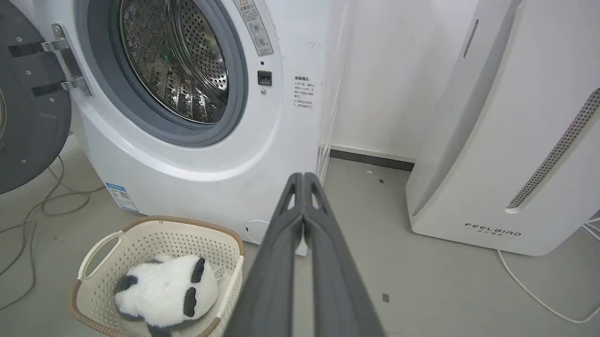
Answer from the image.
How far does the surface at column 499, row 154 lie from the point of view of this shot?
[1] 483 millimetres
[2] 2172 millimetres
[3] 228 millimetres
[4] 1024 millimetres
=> 1
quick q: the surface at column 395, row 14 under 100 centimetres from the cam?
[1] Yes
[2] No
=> 1
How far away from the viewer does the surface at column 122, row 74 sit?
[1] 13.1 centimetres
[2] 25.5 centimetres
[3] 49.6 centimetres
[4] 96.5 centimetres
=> 3
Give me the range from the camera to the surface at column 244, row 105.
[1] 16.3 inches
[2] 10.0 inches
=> 1
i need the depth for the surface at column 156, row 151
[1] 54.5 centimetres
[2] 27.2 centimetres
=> 1
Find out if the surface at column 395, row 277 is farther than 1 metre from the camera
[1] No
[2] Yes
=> 1
